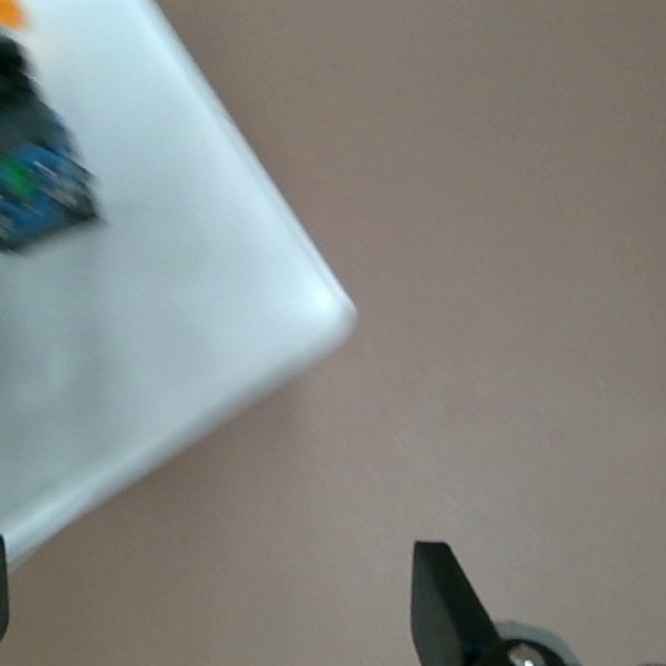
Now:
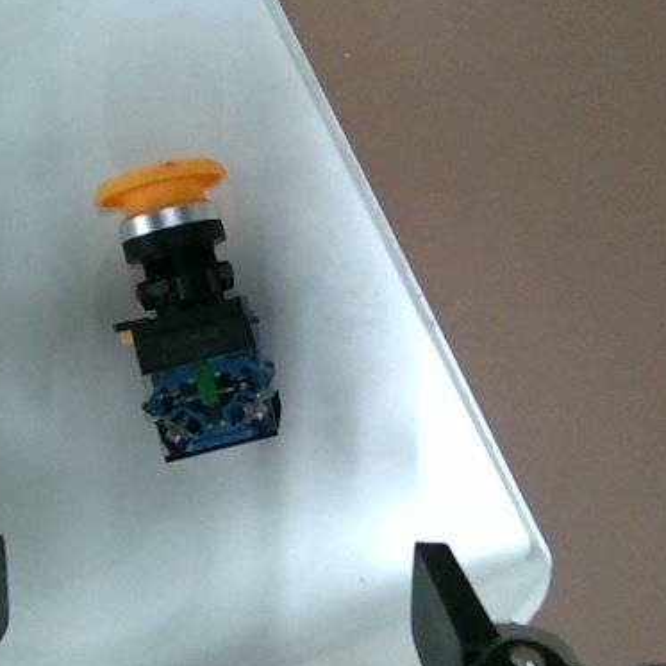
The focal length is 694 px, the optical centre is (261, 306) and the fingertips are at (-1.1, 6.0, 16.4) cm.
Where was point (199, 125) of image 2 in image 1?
out of view
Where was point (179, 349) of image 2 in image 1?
out of view
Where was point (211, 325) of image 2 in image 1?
[11, 124]
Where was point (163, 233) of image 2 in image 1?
out of view
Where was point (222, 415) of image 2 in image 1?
[36, 205]
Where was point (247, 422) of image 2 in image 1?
[59, 208]
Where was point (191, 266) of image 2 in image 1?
out of view
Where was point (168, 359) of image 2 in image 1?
out of view
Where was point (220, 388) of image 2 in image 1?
[30, 181]
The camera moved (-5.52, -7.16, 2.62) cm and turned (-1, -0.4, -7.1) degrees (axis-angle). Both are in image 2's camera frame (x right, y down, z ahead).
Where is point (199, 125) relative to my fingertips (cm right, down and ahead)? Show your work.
Match in image 1: out of view, so can't triangulate
Estimated depth ≈ 22.9 cm
Right of the camera = (x − centre x) × depth ÷ focal length = (199 − 261) × 22.9 ÷ 694 = -2.0 cm
Down from the camera = (y − centre y) × depth ÷ focal length = (125 − 306) × 22.9 ÷ 694 = -6.0 cm
From the fingertips = (right, down, depth) − fingertips = (-2.0, -6.0, 22.9) − (-1.1, 6.0, 16.4) = (-0.9, -12.0, 6.5) cm
Between the fingers? no
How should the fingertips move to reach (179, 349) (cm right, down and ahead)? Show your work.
Match in image 1: out of view, so can't triangulate
Estimated depth ≈ 20.1 cm
Right of the camera = (x − centre x) × depth ÷ focal length = (179 − 261) × 20.1 ÷ 694 = -2.4 cm
Down from the camera = (y − centre y) × depth ÷ focal length = (349 − 306) × 20.1 ÷ 694 = 1.2 cm
From the fingertips = (right, down, depth) − fingertips = (-2.4, 1.2, 20.1) − (-1.1, 6.0, 16.4) = (-1.3, -4.8, 3.7) cm
Between the fingers? no
